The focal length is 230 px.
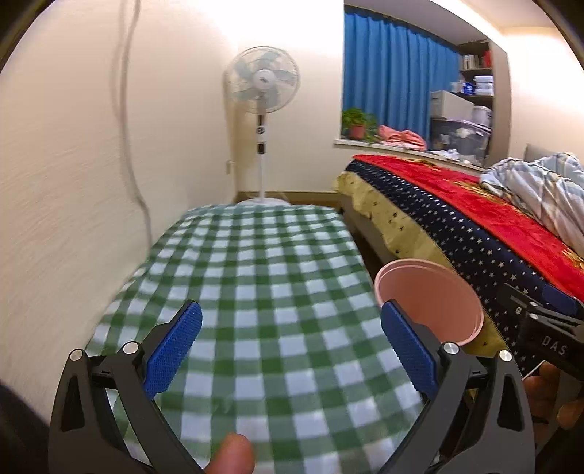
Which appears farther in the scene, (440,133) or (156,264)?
(440,133)

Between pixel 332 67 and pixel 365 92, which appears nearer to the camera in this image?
pixel 332 67

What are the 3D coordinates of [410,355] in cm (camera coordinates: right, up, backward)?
(4.7, -4.7, -7.2)

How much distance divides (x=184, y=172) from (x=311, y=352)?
65.3 cm

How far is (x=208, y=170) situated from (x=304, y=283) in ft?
2.52

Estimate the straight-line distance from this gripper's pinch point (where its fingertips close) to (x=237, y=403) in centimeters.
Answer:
17.3

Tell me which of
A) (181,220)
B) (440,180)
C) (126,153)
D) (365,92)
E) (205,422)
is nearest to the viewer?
(205,422)

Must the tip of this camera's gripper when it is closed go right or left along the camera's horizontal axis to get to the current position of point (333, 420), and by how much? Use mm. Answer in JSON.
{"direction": "right", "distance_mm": 45}

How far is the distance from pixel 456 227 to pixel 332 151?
4.391 ft

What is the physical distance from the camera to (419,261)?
46.5 centimetres

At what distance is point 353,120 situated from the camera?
1.66 meters

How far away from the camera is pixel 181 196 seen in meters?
0.64

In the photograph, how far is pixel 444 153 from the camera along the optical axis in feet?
5.76

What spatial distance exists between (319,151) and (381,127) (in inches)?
34.23

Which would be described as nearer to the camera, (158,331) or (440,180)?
(158,331)

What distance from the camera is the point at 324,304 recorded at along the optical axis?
1.126ft

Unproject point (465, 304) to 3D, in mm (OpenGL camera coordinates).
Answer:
(381, -145, -372)

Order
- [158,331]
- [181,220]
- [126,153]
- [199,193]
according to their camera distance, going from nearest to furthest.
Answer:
1. [158,331]
2. [126,153]
3. [181,220]
4. [199,193]

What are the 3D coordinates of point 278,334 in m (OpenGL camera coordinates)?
(-0.019, -0.133, -0.293)

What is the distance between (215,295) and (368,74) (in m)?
2.50

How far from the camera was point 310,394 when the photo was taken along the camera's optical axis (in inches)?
8.30

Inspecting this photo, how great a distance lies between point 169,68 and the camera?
40.9 centimetres

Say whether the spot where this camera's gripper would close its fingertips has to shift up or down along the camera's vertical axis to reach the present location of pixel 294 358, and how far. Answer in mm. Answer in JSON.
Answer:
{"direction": "down", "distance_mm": 118}

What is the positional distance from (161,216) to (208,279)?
0.855 ft

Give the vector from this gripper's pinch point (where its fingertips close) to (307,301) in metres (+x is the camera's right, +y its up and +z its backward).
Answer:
(0.025, -0.067, -0.219)

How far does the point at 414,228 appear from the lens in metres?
0.59

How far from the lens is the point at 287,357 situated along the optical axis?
0.847ft
